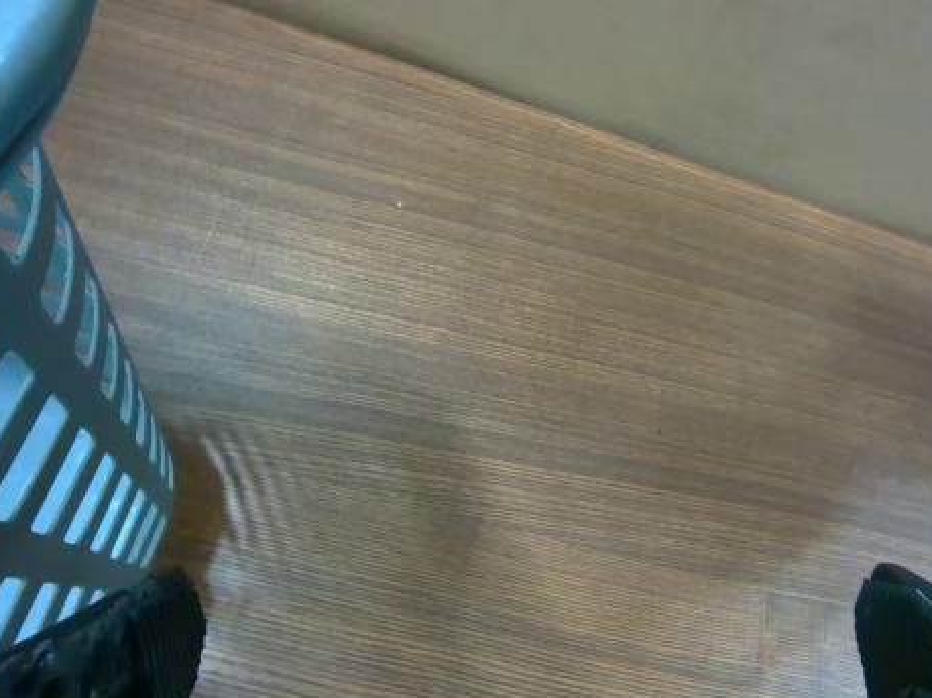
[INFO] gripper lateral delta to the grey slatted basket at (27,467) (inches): left: 4.3
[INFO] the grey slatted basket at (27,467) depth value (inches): 5.6
